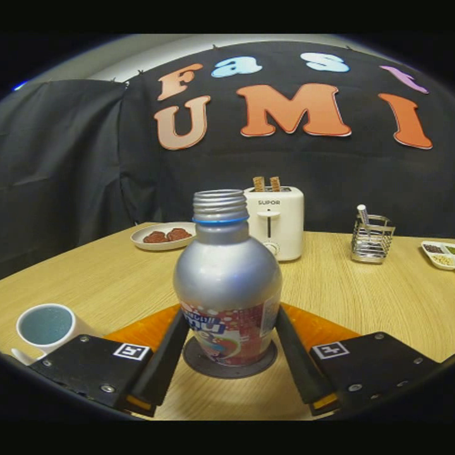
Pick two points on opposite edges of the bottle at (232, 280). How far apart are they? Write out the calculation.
Real span ≈ 6.2 cm
Edges: (175, 273), (281, 286)
Span in the image = sqrt((281 - 175)^2 + (286 - 273)^2) = 107 px
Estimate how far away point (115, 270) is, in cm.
40.5
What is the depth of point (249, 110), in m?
0.597
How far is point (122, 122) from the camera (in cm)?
76.8
